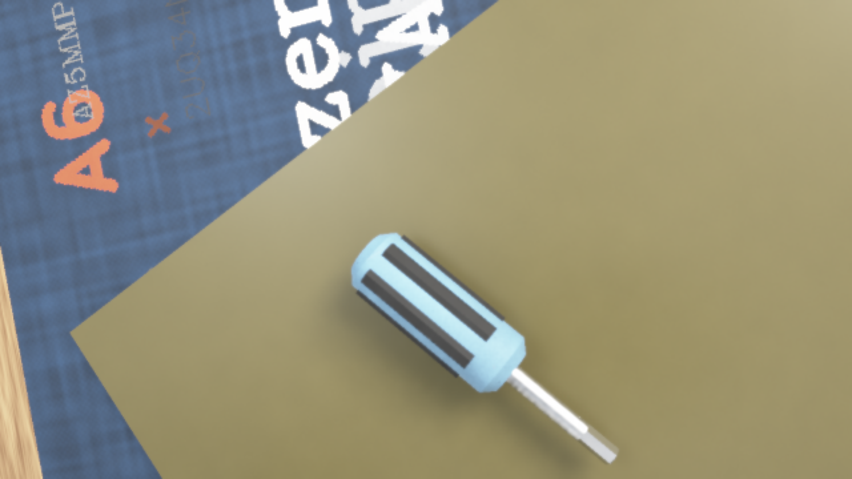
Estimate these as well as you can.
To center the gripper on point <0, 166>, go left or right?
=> Left.
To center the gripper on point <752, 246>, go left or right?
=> Right.
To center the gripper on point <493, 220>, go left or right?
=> Right.
